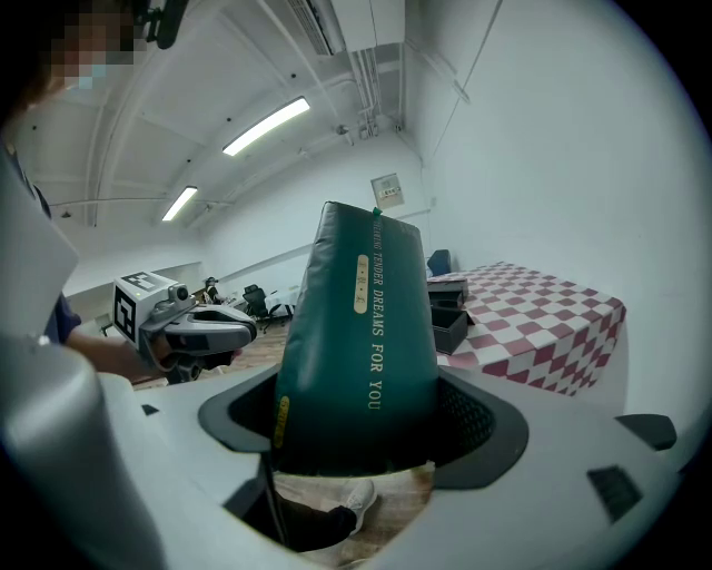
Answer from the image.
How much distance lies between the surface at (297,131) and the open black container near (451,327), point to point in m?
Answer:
Roughly 3.35 metres
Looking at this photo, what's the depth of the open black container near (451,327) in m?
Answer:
Roughly 0.44 metres
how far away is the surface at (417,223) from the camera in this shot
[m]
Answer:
Roughly 2.73 metres
